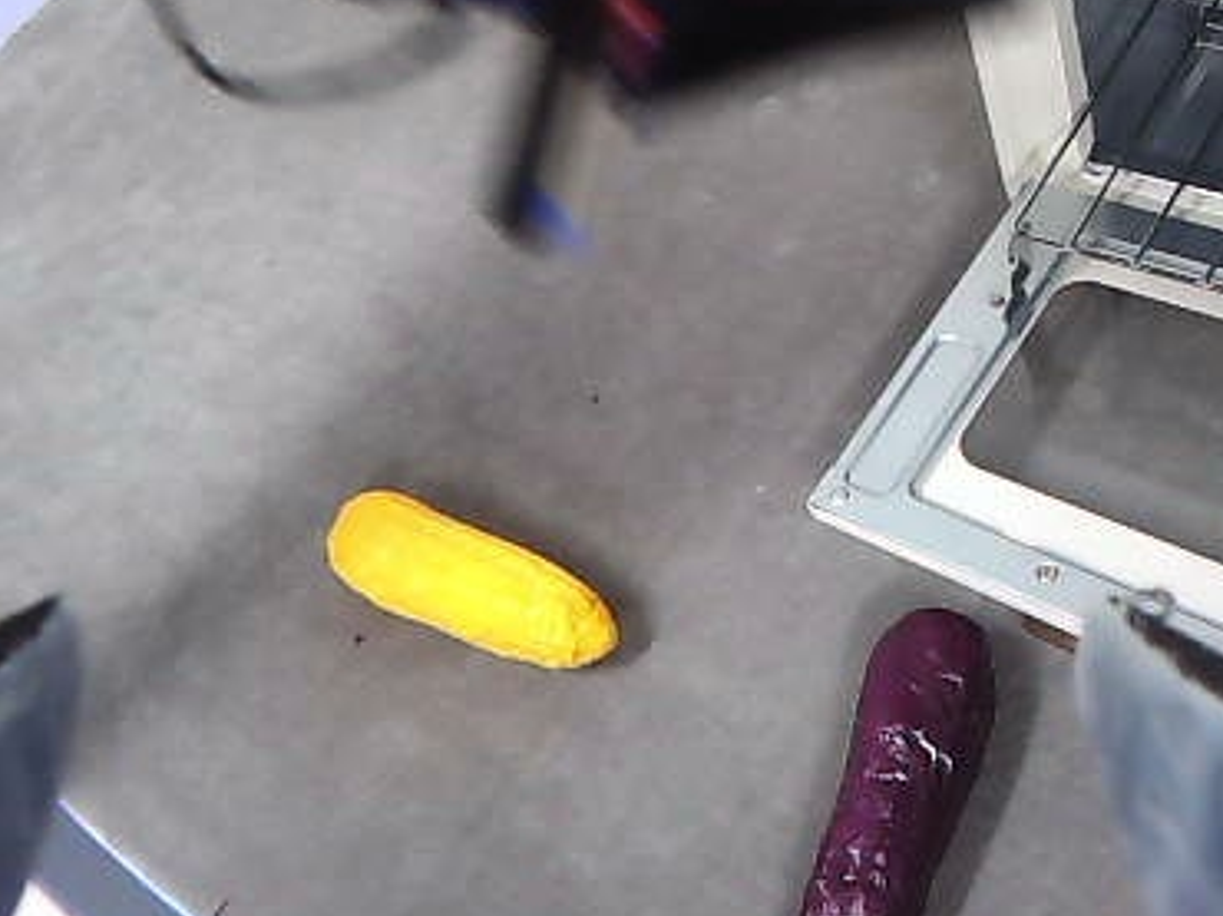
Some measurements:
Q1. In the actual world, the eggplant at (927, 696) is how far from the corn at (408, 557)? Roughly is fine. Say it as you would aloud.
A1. two hundred seven millimetres

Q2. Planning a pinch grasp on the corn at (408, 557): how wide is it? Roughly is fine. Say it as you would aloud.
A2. forty millimetres

